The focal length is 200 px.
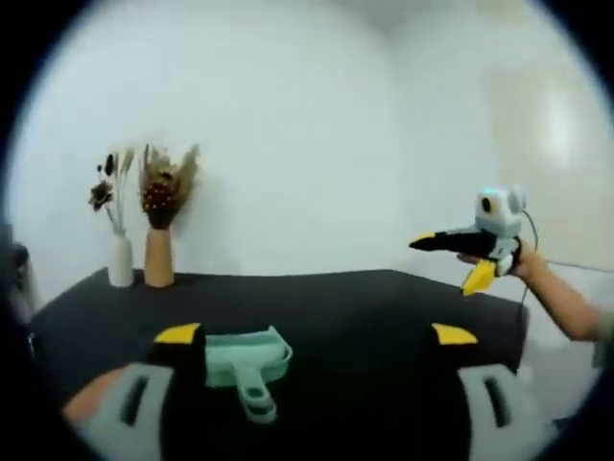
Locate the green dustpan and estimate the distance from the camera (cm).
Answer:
[245,360], 17.4 cm

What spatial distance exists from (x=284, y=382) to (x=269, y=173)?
590mm

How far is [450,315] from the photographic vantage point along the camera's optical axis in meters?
0.38

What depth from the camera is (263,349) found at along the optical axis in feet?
0.69

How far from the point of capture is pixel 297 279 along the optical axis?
0.64 meters

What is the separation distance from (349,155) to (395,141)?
0.33 m

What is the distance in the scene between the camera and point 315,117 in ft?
2.24

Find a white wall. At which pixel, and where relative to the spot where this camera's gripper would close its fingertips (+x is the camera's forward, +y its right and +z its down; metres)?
(288, 144), offset (0.523, -0.097, -0.356)

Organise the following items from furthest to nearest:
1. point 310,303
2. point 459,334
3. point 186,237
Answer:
point 186,237, point 310,303, point 459,334

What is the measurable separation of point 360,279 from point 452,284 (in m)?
0.39

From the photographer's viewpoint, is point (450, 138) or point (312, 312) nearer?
point (312, 312)

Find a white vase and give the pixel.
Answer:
(120, 272)

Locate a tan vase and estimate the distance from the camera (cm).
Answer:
(158, 270), 36.4 cm

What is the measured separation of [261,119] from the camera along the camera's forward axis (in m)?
0.59

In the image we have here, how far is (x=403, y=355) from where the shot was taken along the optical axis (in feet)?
0.81

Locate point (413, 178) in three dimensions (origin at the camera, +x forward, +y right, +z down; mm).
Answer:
(849, 458, -257)

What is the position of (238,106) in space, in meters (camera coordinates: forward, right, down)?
(0.546, -0.266, -0.428)

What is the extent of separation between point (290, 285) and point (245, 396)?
469 mm

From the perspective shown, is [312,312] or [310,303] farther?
[310,303]

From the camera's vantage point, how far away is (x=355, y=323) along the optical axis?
0.36 m

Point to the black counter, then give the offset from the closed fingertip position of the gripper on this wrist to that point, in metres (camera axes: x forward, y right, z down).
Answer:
(365,308), offset (0.313, 0.114, 0.126)

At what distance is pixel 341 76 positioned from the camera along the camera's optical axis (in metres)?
0.72
